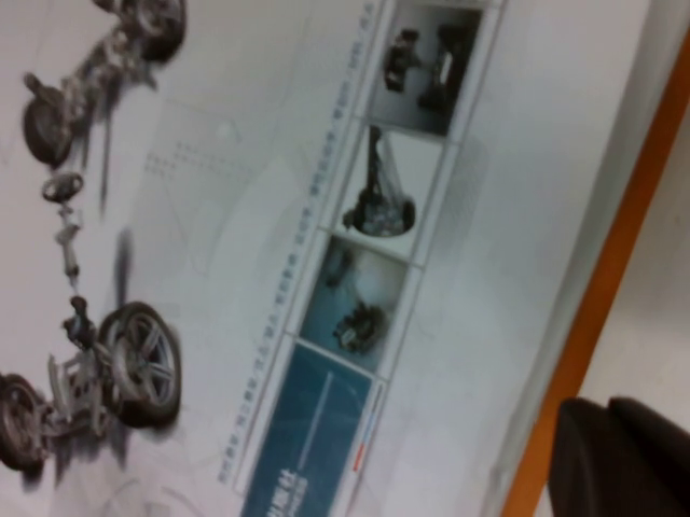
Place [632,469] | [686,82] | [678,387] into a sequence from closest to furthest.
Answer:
[632,469] < [686,82] < [678,387]

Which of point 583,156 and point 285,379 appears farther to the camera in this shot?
point 285,379

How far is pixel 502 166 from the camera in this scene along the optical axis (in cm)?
14.3

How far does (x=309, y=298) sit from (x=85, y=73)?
184 millimetres

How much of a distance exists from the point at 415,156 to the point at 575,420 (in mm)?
72

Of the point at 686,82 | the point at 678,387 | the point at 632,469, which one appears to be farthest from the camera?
the point at 678,387

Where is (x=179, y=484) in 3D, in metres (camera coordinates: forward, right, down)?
(0.183, -0.045, 0.059)

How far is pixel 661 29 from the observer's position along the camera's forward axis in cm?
13.1

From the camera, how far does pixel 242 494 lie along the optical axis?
0.566 ft

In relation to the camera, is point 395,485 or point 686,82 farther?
point 395,485

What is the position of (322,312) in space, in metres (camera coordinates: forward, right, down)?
(0.162, -0.005, 0.010)

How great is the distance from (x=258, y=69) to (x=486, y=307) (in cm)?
8.9

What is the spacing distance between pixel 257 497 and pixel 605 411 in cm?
9.7

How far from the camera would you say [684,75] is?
13.2 centimetres

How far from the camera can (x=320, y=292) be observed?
16.2 cm

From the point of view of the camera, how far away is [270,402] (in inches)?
6.62

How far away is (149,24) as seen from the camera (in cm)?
19.4

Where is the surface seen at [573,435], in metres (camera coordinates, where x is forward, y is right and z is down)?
(0.106, 0.037, 0.026)

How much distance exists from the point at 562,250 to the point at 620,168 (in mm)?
21

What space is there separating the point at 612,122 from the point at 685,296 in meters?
0.05

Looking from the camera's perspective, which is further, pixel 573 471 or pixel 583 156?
pixel 583 156

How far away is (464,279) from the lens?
0.15 m

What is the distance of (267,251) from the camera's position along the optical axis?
0.560 ft
